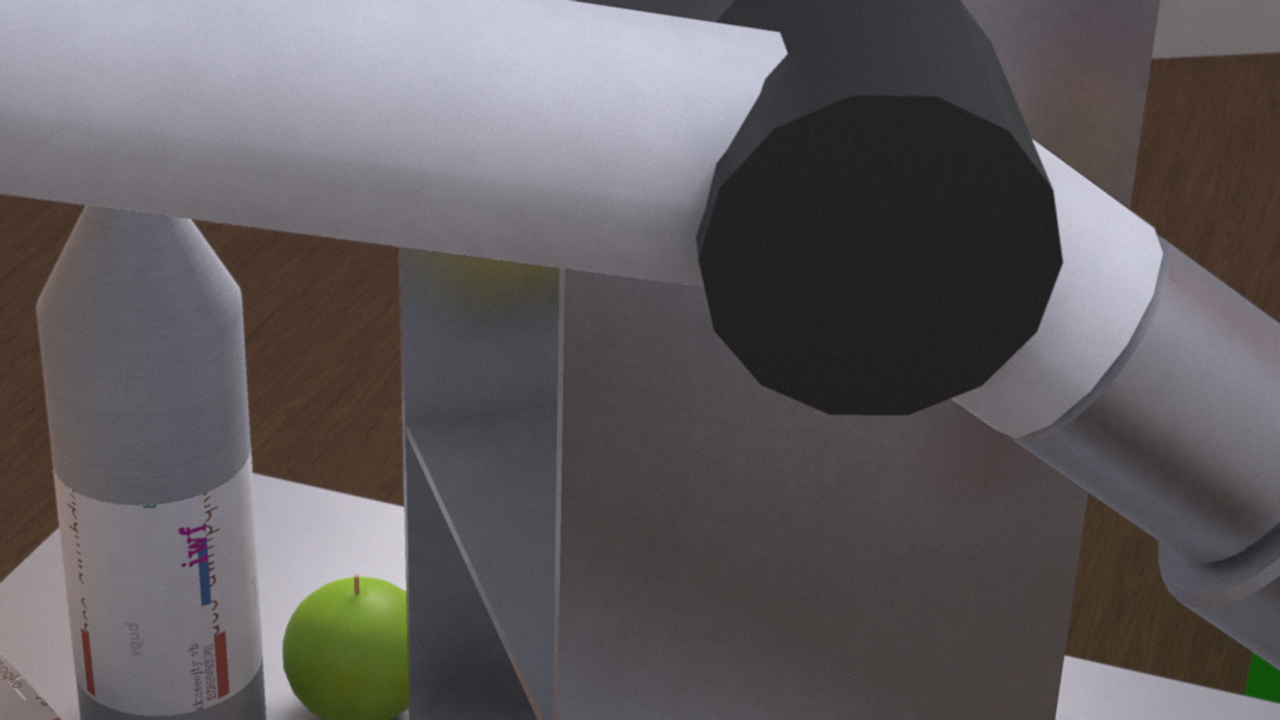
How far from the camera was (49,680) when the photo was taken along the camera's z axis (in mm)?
1170

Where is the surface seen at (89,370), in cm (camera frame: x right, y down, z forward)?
(-23.3, 0.4, 99.8)

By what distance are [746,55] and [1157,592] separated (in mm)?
2161

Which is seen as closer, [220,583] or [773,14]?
[773,14]

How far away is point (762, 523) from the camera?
0.773 m

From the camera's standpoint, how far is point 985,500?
31.43 inches

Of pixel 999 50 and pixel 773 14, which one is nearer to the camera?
pixel 773 14

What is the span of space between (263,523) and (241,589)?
0.722 feet

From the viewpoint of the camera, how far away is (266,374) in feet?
9.796

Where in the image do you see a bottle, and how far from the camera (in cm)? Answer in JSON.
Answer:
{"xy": [153, 471], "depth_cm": 102.1}

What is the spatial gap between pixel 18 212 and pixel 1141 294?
2.980 metres

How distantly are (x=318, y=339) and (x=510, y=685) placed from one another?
2.050m

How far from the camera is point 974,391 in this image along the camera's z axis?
1.919 ft

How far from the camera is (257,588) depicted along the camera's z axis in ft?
3.617

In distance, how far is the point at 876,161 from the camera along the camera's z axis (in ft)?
1.752

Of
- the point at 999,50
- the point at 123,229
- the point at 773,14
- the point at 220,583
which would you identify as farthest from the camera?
the point at 220,583

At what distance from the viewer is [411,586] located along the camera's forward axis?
1016 millimetres

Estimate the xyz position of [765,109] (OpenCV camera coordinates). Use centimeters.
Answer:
(2.9, -5.8, 54.2)
